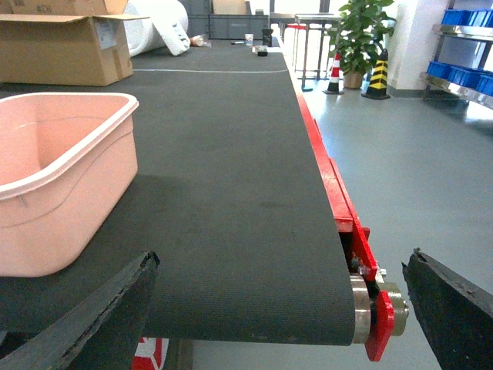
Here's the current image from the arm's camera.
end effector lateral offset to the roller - 12.2 cm to the right
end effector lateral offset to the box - 22.7 cm to the left
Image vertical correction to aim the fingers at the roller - Down
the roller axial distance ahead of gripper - 17.8 cm
